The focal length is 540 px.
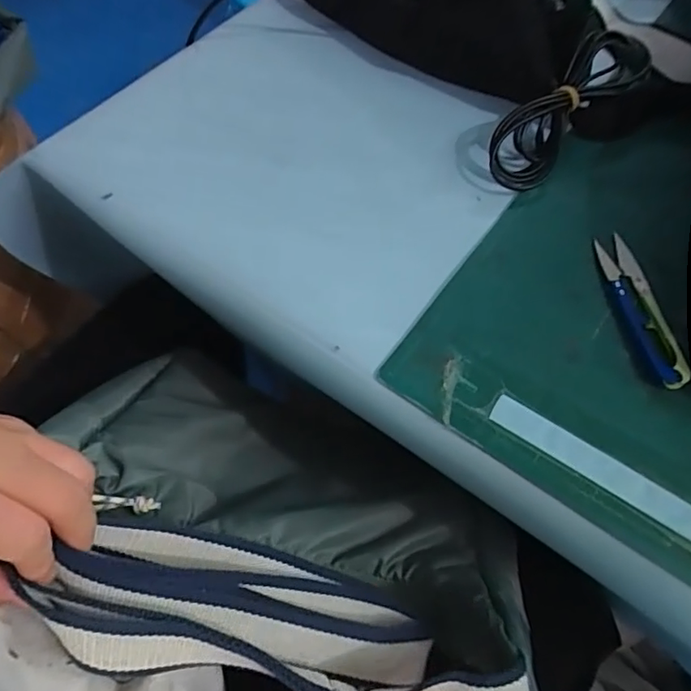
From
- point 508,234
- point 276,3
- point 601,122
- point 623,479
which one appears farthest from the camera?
point 276,3

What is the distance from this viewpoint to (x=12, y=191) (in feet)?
1.51

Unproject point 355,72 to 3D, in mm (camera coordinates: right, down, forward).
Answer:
(9, -237, 469)

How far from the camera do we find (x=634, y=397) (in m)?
0.33

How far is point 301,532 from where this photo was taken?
14.82 inches

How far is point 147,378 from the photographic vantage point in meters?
0.47

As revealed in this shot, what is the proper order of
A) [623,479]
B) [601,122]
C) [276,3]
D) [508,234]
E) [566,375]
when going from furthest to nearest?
[276,3], [601,122], [508,234], [566,375], [623,479]

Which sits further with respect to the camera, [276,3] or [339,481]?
[276,3]

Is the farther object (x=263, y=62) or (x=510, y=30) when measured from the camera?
(x=263, y=62)

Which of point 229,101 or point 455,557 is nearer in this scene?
point 455,557

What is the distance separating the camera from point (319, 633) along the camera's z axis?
29.0 cm

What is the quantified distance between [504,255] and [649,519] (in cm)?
18.9

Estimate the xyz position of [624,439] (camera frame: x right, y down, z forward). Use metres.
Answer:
(0.164, 0.055, 0.318)

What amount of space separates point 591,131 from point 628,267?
0.14 metres

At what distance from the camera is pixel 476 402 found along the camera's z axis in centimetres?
32.4

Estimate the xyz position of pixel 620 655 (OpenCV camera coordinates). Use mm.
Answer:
(400, 452, 788)

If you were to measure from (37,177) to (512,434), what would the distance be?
0.41 metres

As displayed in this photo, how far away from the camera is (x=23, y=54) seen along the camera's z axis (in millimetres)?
631

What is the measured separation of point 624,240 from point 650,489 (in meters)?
0.18

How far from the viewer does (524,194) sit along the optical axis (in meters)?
0.41

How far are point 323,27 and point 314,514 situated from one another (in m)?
0.44

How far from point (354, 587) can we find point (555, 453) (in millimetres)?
143

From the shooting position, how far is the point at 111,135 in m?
0.43
